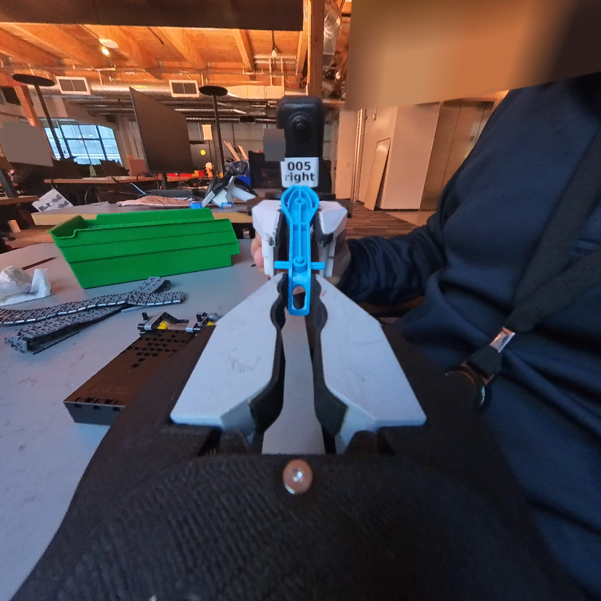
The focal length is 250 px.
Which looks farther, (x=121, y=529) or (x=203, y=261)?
(x=203, y=261)

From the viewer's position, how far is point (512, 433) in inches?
6.12

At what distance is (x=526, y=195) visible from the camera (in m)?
0.18

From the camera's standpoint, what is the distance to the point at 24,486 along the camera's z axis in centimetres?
16.3

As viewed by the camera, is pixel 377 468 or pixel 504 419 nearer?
pixel 377 468

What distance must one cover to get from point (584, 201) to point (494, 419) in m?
0.14

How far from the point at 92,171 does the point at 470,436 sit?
5959mm

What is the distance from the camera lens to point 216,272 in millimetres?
523

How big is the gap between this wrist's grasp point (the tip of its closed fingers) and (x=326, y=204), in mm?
100

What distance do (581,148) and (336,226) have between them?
0.16 metres

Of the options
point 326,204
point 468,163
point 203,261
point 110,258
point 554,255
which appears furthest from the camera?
point 203,261

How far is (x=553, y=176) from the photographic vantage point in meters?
0.17

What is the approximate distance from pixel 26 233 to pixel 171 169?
3.54 meters

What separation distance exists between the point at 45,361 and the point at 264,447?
268 millimetres

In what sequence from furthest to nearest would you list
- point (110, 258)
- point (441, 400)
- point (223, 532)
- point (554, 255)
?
point (110, 258) > point (554, 255) > point (441, 400) > point (223, 532)

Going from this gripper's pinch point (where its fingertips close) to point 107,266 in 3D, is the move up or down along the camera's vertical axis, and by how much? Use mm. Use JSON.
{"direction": "up", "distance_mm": 45}

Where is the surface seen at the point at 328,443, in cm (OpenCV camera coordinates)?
(2.2, 11.0, 19.4)

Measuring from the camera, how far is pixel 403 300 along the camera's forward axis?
38.3 cm

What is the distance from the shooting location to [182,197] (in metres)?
1.10

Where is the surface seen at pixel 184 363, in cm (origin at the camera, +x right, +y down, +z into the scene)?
(-3.6, 2.0, 7.9)

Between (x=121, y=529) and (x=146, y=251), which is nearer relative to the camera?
(x=121, y=529)

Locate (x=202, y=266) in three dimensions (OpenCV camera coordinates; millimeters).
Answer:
(-203, -70, 525)

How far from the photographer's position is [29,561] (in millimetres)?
131

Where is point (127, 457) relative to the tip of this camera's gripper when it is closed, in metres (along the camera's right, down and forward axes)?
(-0.038, 0.050, -0.096)

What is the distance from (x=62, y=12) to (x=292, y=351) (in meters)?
5.17

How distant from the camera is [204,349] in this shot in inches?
3.30

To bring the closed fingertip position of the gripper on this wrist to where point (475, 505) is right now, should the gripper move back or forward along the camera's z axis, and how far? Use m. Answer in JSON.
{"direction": "back", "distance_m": 0.105}
